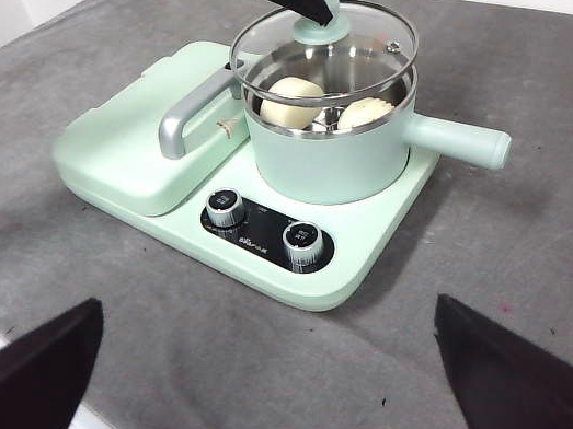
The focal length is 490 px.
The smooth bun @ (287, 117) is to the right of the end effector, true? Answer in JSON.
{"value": true}

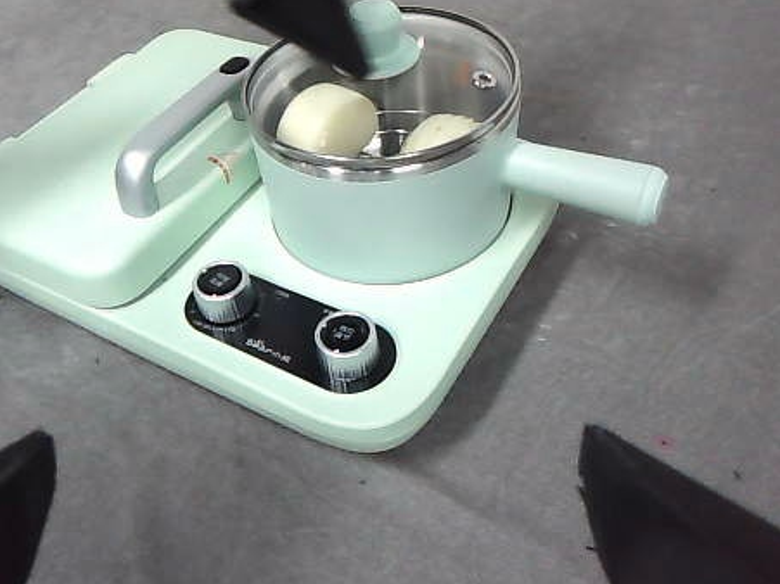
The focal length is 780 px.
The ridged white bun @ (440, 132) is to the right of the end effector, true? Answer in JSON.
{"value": true}

